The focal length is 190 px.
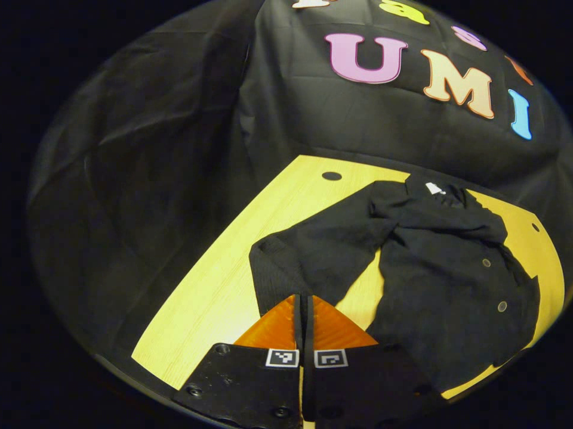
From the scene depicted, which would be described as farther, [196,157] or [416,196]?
[196,157]

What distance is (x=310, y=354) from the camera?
0.064m

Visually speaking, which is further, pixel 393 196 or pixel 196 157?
pixel 196 157

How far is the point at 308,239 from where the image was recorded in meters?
0.270

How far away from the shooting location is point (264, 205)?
0.369 meters

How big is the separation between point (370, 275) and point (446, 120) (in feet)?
2.281

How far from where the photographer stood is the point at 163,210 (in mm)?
426

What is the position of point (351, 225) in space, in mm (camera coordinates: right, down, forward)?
(100, 19, 277)

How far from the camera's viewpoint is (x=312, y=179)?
1.476 feet

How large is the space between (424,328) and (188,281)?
0.313 meters

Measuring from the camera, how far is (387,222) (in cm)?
27.4

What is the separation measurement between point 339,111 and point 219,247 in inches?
26.15

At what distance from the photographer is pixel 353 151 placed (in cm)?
67.4

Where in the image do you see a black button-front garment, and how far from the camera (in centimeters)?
[450,297], 15.4 centimeters

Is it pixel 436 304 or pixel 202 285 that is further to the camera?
pixel 202 285

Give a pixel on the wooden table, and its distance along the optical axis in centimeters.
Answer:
(205, 304), 20.1 centimeters

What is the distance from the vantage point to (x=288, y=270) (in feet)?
0.728

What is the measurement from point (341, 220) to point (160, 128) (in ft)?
1.550

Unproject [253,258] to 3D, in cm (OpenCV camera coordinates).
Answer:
(-4.3, 6.5, 23.6)
